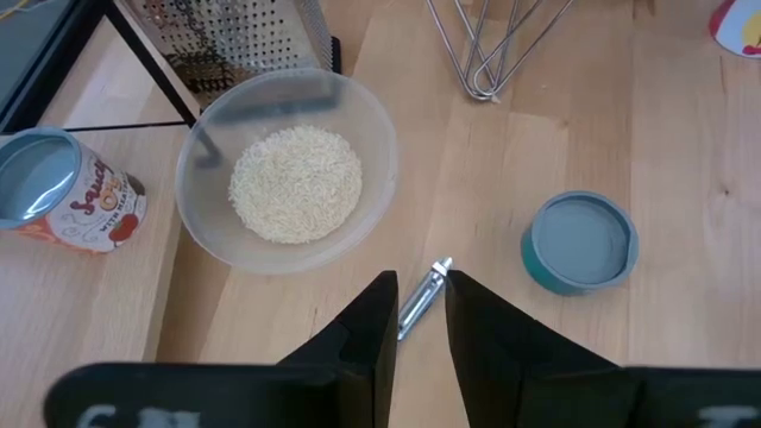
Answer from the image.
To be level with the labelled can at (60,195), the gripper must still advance 105 mm.
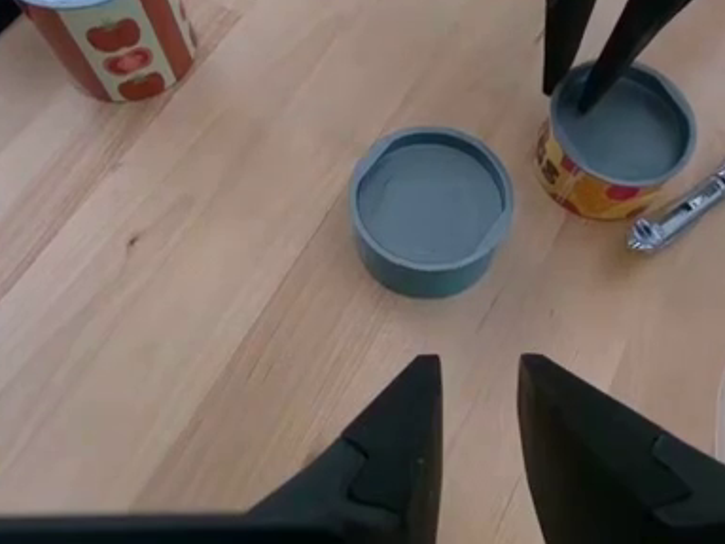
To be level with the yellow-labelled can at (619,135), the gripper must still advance 173 mm.
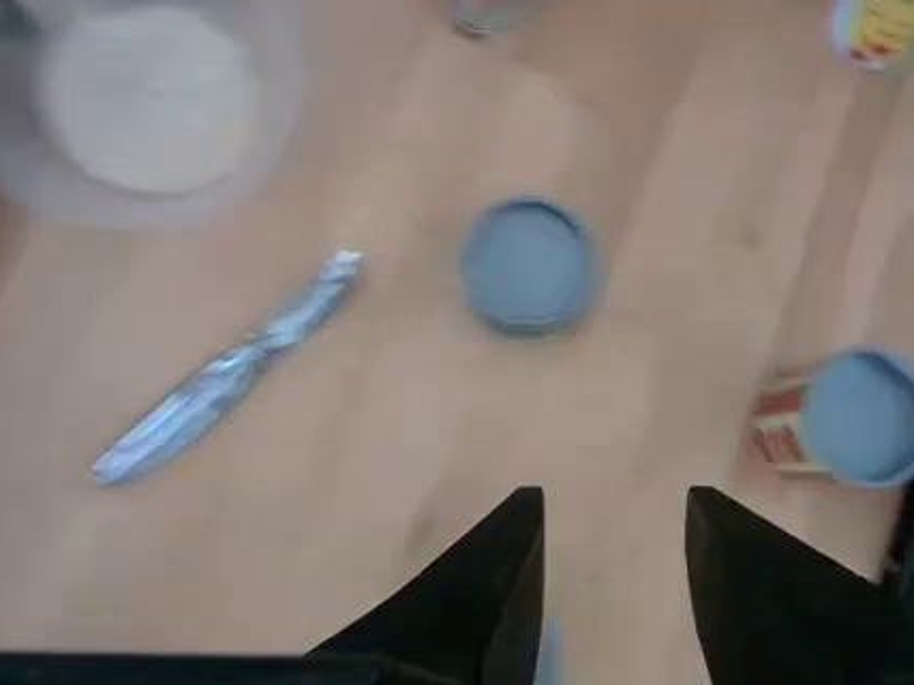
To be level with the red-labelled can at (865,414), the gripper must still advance 201 mm.
